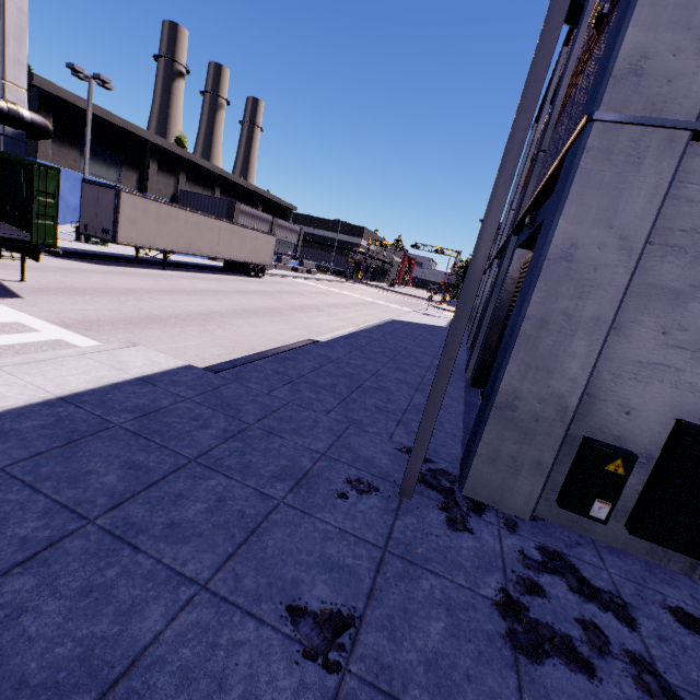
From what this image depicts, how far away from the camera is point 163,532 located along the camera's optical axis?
3229 millimetres

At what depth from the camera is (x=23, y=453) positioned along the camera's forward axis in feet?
12.4

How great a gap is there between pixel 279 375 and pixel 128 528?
192 inches

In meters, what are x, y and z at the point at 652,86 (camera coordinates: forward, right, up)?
(3.69, 3.19, 2.77)

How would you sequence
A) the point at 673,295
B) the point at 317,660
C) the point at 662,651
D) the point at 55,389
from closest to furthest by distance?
1. the point at 317,660
2. the point at 662,651
3. the point at 673,295
4. the point at 55,389

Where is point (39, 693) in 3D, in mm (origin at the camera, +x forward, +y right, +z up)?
(1999, -1771, -1965)

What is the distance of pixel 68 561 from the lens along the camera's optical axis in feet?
9.06

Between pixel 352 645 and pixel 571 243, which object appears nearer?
pixel 352 645

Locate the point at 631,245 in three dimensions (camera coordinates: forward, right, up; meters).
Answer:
(3.95, 3.17, 1.18)

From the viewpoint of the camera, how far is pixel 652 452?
436 centimetres

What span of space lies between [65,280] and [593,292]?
1627 cm

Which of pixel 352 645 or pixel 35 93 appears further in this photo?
pixel 35 93

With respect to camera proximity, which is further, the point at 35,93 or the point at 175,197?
the point at 175,197

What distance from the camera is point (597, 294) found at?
4.12m

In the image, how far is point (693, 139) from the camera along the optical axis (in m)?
3.77

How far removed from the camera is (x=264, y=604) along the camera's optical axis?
280 centimetres

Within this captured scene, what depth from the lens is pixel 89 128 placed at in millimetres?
21578

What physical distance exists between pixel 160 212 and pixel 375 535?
22028 mm

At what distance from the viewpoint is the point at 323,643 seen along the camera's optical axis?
262 cm

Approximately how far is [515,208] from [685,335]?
51.6 ft

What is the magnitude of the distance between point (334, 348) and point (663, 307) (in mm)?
8625

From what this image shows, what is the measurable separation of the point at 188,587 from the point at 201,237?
24367mm

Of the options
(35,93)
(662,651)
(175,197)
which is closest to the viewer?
(662,651)
